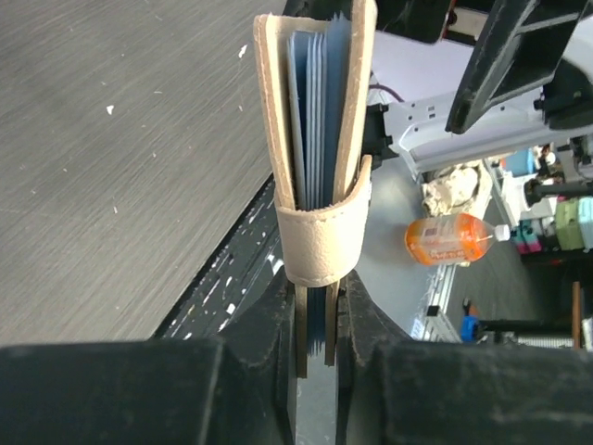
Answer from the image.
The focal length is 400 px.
Of the surface at (128, 59) and the surface at (520, 334), is the latter farther from the camera? Write 1 for yes and 0 for no. Answer: 1
Is the surface at (168, 27) farther from the camera than the surface at (268, 390)? Write 1 for yes and 0 for no. Answer: 1
How far is the surface at (116, 73) from me, looking through this camera? Answer: about 43.9 centimeters
Which object has the greater depth, the surface at (514, 264) or the surface at (84, 298)? Answer: the surface at (514, 264)
Estimate the true distance between the surface at (520, 334) and the surface at (514, 264). Answer: about 141.3 centimeters
